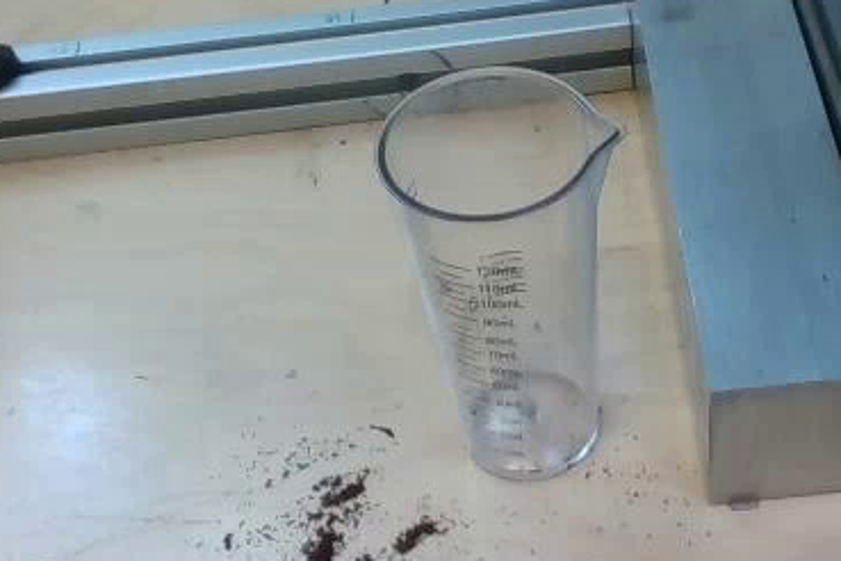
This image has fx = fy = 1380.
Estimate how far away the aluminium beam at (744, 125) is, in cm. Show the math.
Real size ≈ 5.1 cm
Opposite edges: (655, 141), (823, 112)
Apparent size = √((823 − 655)² + (141 − 112)²) = 170 px
Depth = focal length × real size / apparent size = 1380 × 5.1 / 170 = 41.4 cm
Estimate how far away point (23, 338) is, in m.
0.456
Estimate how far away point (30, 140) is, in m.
0.521
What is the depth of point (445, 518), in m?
0.395
